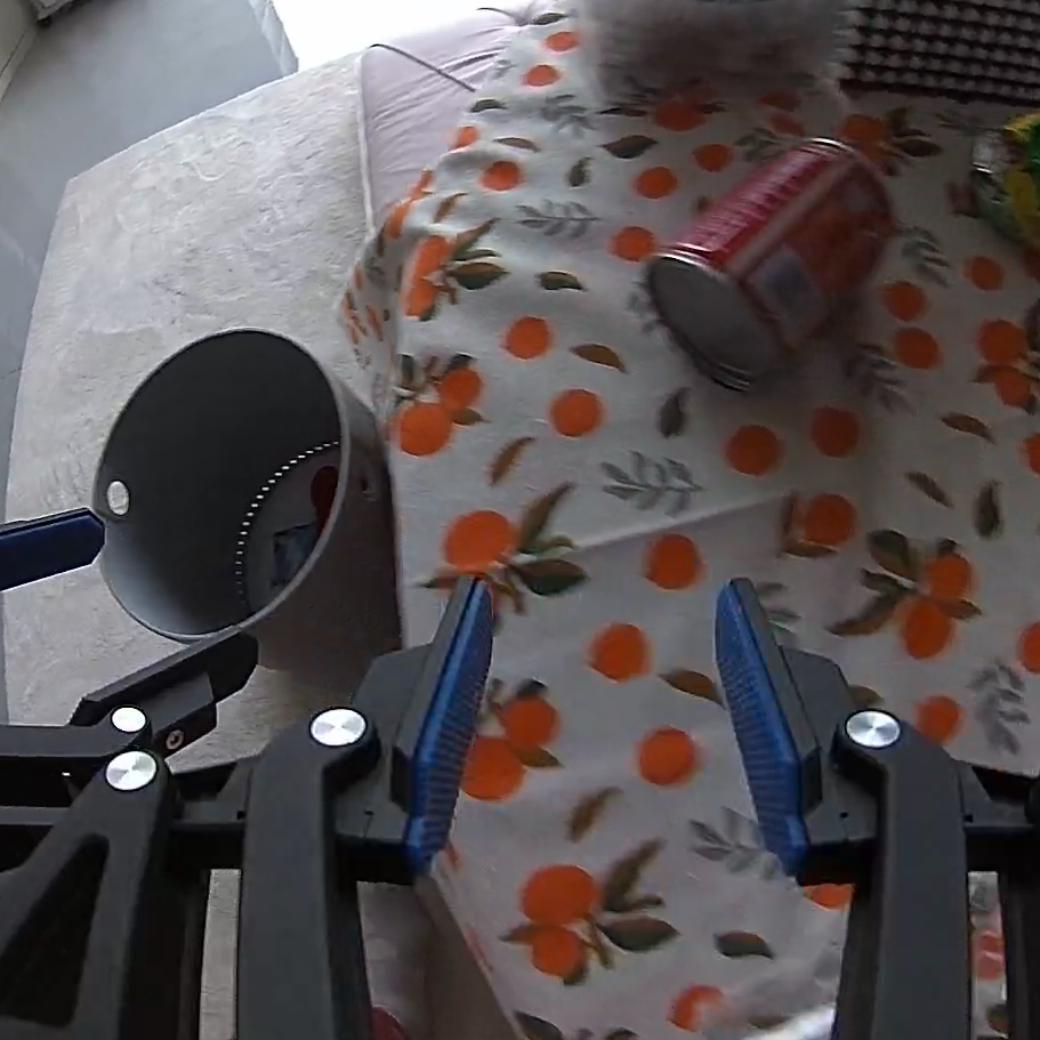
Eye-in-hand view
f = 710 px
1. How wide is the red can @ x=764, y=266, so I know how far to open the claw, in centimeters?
5.8 cm
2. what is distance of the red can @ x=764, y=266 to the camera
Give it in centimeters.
22.6 cm
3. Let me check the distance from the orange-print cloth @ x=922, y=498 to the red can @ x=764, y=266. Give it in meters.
0.110 m
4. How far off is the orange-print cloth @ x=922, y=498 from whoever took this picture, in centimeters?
25.1 cm
